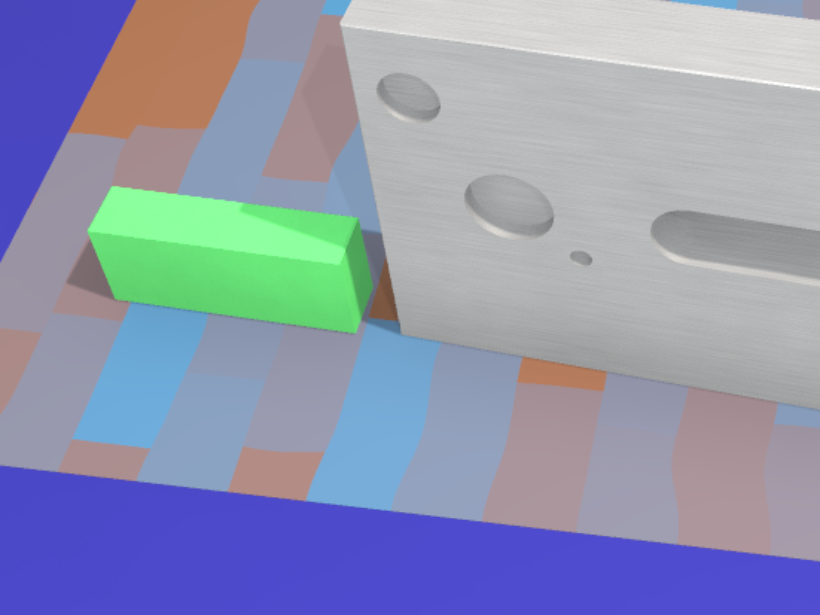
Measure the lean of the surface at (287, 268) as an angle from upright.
0 degrees.
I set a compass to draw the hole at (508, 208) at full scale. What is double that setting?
3 cm.
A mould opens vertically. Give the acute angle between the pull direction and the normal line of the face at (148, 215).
0 degrees.
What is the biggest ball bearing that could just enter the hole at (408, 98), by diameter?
2 cm.
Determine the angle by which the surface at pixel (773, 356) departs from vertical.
0 degrees.
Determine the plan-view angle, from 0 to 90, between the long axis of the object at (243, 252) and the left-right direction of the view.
16 degrees.
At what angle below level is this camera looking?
50 degrees.
